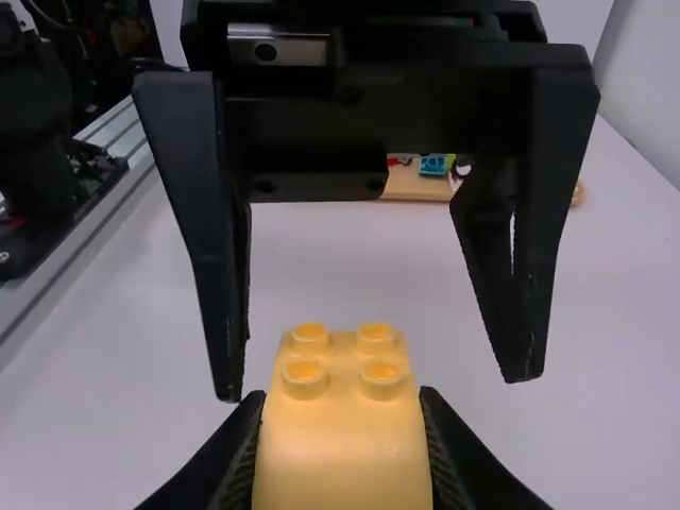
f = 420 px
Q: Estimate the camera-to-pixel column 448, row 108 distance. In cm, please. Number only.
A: 12.1
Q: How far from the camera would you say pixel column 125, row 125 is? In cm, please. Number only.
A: 57.9
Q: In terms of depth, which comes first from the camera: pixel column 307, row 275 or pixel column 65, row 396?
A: pixel column 65, row 396
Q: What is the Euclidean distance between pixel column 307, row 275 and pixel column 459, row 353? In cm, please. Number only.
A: 15.5
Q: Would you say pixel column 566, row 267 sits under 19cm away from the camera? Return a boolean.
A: false
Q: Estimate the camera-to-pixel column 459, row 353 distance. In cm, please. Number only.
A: 32.7
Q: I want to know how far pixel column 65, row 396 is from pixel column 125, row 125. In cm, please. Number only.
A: 41.4
